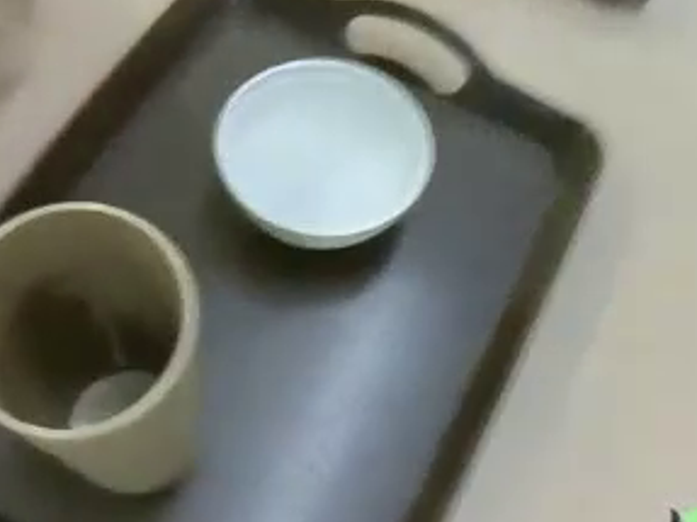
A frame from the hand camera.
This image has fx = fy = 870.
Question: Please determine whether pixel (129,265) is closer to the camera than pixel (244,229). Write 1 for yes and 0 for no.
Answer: 1

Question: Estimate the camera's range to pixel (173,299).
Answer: Estimated at 13.3in.

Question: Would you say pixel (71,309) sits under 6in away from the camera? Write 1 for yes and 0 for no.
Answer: 0

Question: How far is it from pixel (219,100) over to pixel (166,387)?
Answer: About 11.1in.

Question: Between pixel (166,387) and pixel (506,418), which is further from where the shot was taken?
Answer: It would be pixel (506,418).

